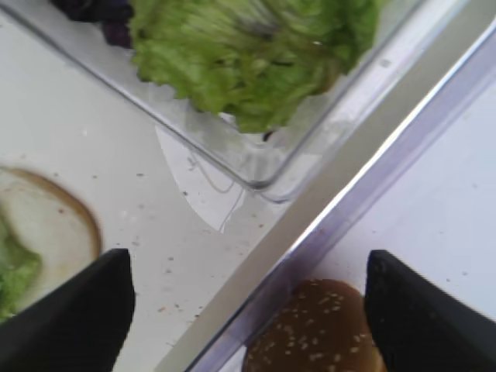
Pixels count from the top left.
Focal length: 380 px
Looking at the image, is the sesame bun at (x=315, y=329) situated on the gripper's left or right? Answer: In the photo, the sesame bun at (x=315, y=329) is found to the right of the gripper.
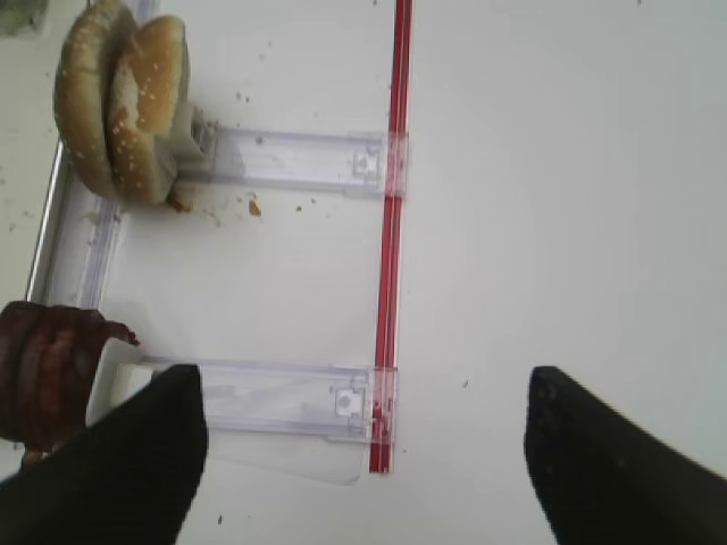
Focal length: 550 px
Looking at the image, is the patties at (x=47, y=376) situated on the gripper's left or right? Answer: In the photo, the patties at (x=47, y=376) is found to the left of the gripper.
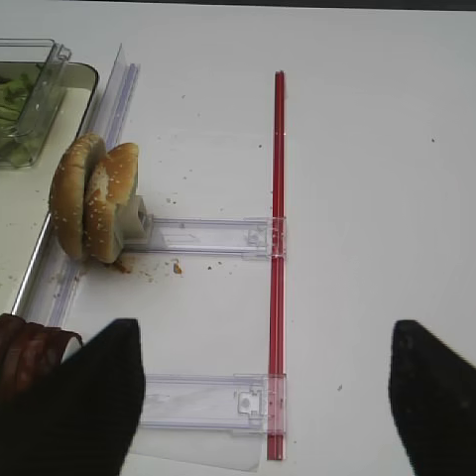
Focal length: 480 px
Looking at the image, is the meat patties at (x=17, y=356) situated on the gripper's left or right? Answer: In the photo, the meat patties at (x=17, y=356) is found to the left of the gripper.
